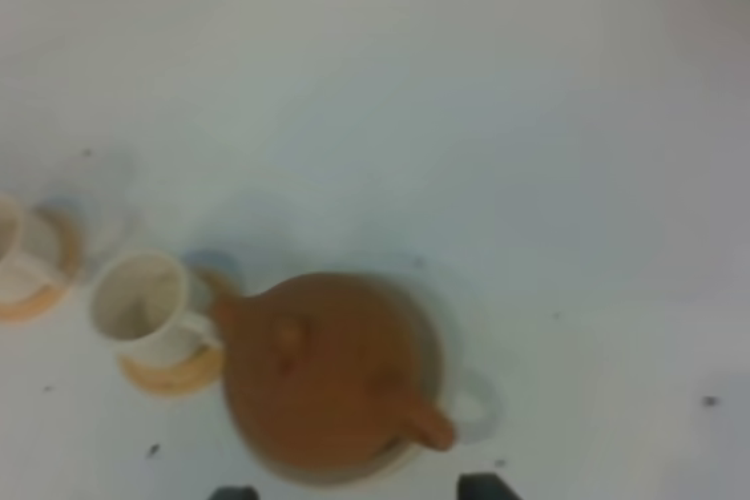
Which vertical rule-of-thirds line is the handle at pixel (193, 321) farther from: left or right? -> Right
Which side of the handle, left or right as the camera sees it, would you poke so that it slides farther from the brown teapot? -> Right
